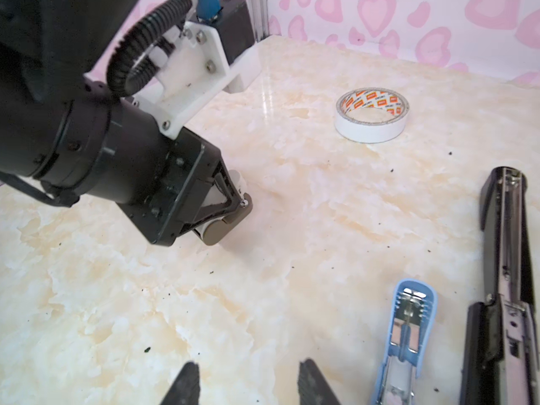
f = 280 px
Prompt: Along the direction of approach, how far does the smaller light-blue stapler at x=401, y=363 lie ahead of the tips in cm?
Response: About 6.5 centimeters.

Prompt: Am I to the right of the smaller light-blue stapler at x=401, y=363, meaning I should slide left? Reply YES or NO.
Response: NO.

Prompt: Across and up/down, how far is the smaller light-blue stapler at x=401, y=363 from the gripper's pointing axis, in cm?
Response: 10.6 centimeters right, 8.2 centimeters down.

